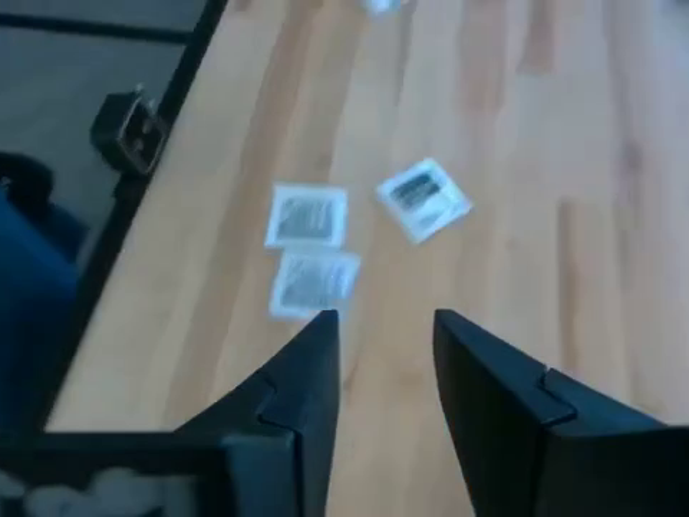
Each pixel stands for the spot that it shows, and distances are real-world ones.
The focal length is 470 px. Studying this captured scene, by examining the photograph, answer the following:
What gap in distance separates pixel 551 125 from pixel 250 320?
289 mm

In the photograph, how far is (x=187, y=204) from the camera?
1.195 ft

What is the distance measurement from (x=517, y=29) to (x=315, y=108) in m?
0.211

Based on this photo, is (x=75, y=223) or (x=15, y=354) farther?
(x=75, y=223)

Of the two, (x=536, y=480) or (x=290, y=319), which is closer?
(x=536, y=480)

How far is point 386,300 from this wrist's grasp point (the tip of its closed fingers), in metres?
0.217

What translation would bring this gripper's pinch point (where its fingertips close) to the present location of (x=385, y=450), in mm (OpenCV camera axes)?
(12, 98, 175)

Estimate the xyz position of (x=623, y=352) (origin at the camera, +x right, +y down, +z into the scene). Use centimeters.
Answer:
(18.3, 6.2, 30.3)

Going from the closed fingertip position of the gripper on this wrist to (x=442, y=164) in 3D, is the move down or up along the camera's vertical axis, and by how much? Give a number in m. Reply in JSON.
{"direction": "up", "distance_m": 0.093}

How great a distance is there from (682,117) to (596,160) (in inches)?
3.68

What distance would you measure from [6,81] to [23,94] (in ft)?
0.338

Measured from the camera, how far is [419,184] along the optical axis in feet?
1.191

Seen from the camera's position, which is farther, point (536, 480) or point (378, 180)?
point (378, 180)

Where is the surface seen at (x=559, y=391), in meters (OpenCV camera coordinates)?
(0.031, 0.019, 0.068)

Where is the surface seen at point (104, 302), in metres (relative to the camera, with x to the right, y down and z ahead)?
(-0.170, 0.031, 0.332)

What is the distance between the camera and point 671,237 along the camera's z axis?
33.7 cm

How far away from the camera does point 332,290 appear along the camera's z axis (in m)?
0.328

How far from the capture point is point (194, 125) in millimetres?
399

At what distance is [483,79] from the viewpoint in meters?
0.410

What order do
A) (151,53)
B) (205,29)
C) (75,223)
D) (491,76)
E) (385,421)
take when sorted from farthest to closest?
(151,53)
(75,223)
(205,29)
(491,76)
(385,421)

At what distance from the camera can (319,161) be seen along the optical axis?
0.378 m

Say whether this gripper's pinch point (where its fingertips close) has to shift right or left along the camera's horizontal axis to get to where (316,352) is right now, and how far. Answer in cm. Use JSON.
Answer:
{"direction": "left", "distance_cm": 1.7}

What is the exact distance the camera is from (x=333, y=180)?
0.369m

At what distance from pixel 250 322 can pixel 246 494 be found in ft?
0.956

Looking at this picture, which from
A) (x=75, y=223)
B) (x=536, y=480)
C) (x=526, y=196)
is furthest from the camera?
(x=75, y=223)

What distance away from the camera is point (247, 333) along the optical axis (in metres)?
0.318

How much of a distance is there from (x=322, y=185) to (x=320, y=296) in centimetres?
9.3
